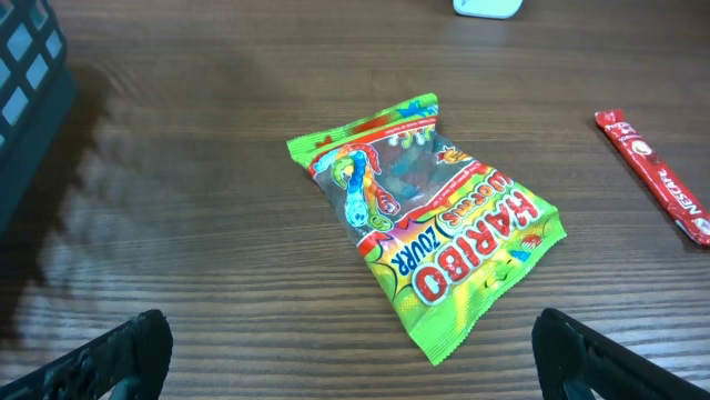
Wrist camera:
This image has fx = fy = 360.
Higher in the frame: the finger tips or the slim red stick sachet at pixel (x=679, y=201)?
the slim red stick sachet at pixel (x=679, y=201)
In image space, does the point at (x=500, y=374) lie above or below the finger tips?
below
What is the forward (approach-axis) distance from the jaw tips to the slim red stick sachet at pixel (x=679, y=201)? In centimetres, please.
20.3 cm
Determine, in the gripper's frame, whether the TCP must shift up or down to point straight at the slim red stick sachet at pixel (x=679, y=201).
down
